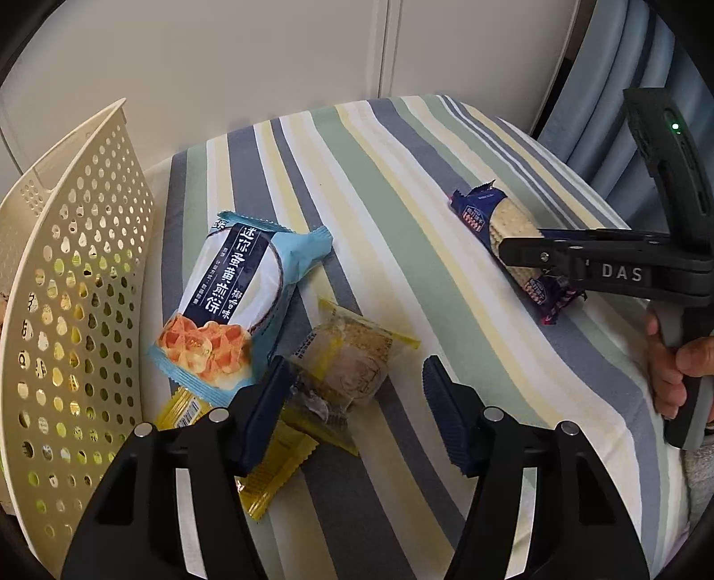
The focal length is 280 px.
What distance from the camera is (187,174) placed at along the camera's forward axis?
204 mm

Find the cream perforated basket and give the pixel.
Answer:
[76,277]

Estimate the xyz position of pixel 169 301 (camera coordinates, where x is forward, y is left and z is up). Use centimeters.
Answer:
(14.5, 11.6, -0.5)

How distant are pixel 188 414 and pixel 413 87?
419 mm

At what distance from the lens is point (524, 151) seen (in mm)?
271

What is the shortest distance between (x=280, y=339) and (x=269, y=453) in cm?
5.9

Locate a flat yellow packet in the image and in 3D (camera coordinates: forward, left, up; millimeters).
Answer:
(272, 464), at (104, 37, -78)

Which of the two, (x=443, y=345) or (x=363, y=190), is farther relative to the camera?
(x=363, y=190)

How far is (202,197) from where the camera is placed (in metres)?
0.19

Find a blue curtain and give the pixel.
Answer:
[625,67]

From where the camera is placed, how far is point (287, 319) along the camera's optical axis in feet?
0.48

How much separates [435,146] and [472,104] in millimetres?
219

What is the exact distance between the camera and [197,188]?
19.5cm

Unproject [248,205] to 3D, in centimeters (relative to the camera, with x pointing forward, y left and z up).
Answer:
(18.6, 7.8, 6.5)

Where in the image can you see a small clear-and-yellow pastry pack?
(353,357)

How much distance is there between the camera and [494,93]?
330 mm

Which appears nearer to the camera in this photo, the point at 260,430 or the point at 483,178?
the point at 260,430

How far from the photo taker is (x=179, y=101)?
18.3 centimetres

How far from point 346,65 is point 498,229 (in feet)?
0.83

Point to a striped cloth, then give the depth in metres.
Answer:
(402, 179), 0.210 metres

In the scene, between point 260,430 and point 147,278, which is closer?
point 260,430

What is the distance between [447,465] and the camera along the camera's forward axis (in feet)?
0.36

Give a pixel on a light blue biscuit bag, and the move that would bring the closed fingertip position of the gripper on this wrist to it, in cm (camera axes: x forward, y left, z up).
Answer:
(241, 286), offset (-0.7, 5.3, 3.8)
